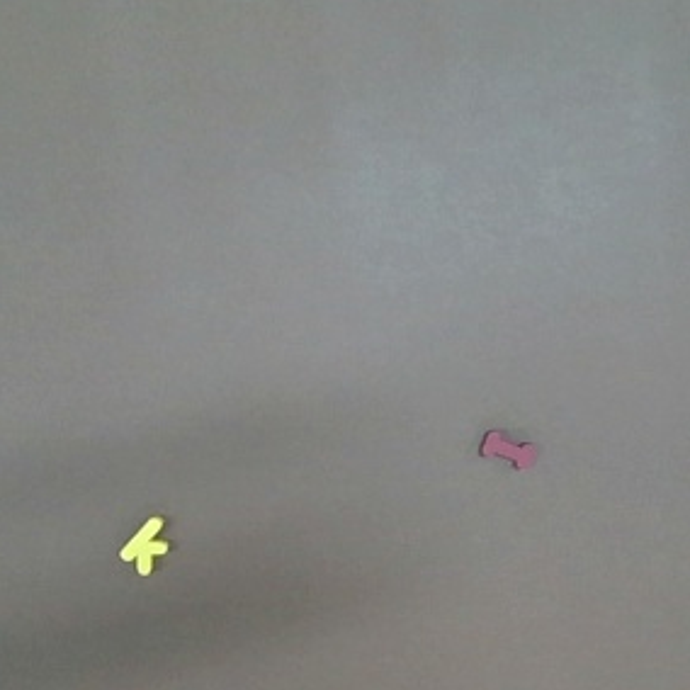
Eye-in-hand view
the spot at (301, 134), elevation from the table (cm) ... 0.0
